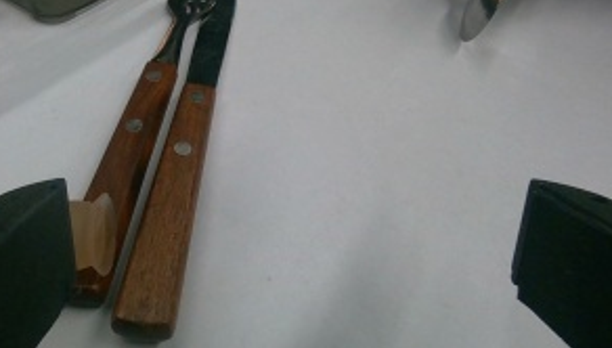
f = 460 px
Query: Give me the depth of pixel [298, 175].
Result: about 6.8 inches
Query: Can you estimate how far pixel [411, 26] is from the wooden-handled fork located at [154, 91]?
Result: about 6.1 inches
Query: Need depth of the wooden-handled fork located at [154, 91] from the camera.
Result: about 6.6 inches
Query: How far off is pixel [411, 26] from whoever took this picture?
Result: about 10.1 inches
